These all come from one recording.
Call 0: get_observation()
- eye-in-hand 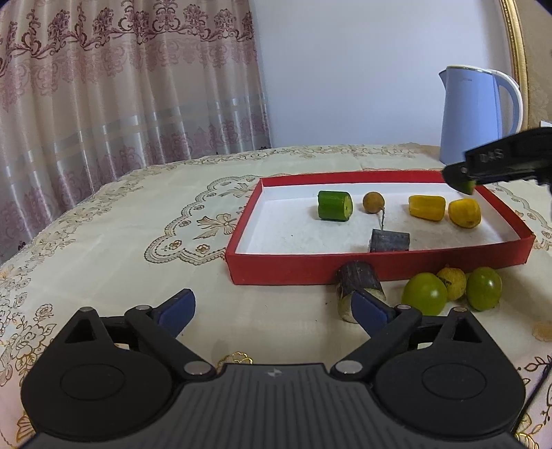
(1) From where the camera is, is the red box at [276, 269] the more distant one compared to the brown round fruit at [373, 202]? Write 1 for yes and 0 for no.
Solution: 0
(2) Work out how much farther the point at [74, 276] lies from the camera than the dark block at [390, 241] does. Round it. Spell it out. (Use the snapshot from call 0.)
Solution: six centimetres
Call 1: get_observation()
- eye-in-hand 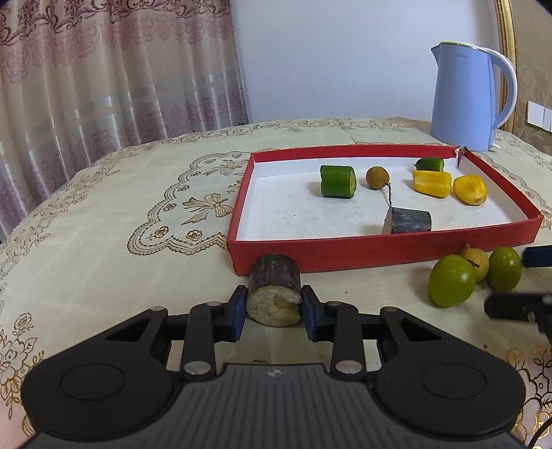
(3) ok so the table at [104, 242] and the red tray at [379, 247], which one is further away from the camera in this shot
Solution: the table
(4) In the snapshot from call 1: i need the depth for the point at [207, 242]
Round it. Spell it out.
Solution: twenty-three centimetres
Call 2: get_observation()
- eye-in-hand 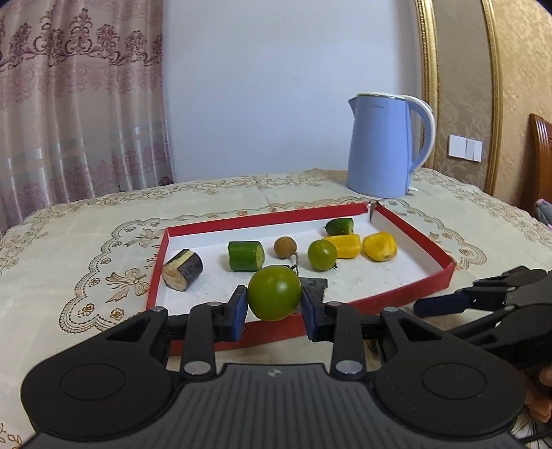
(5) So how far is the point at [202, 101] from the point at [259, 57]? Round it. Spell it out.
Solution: thirty-six centimetres
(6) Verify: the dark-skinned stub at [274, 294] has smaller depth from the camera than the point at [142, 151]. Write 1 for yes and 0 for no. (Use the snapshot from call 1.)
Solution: 1
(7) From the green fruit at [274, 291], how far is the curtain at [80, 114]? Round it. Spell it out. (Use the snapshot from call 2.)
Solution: one hundred three centimetres
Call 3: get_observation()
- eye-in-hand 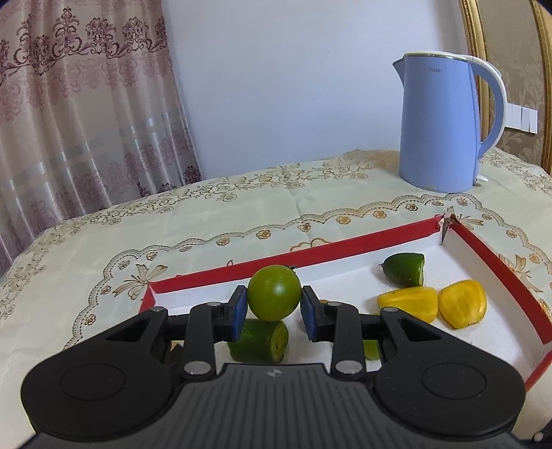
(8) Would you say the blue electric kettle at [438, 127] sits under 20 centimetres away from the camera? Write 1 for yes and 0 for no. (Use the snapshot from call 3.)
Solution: 0
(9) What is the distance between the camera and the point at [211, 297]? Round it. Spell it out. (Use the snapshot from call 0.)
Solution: twenty-one centimetres
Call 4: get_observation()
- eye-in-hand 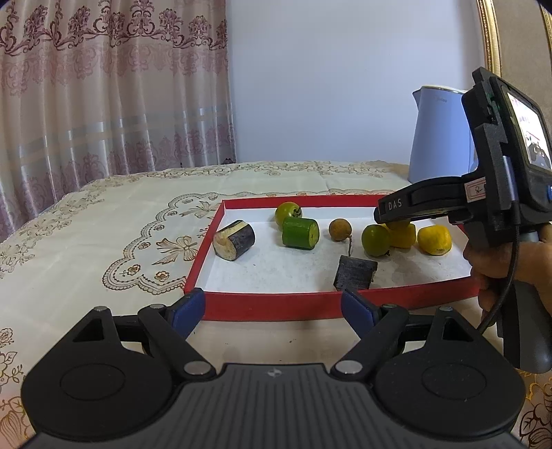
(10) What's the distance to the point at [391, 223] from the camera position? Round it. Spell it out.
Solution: twenty-seven centimetres
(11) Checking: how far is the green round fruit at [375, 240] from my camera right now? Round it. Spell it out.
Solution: twenty-six centimetres
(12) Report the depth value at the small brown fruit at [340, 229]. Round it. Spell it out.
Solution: twenty-nine centimetres
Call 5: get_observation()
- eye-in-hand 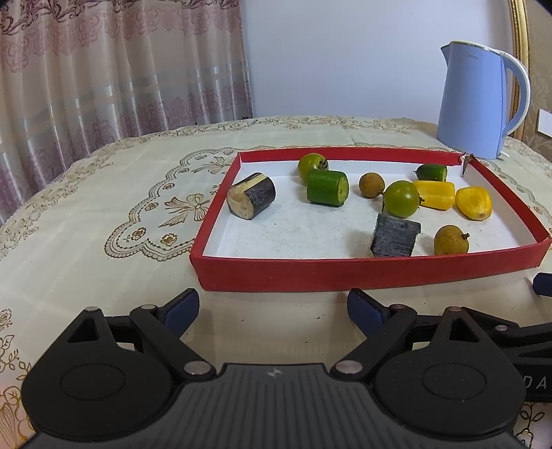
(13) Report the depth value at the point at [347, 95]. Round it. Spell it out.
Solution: one hundred four centimetres
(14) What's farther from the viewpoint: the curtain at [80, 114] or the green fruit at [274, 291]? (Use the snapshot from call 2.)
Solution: the curtain
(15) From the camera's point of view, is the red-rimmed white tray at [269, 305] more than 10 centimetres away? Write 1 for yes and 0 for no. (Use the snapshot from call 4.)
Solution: 1
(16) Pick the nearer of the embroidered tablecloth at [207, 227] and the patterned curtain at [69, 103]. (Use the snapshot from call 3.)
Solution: the embroidered tablecloth
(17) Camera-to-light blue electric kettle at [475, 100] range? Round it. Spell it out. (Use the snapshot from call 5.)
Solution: thirty-three centimetres
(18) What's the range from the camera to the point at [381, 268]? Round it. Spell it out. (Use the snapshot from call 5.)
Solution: fifteen centimetres
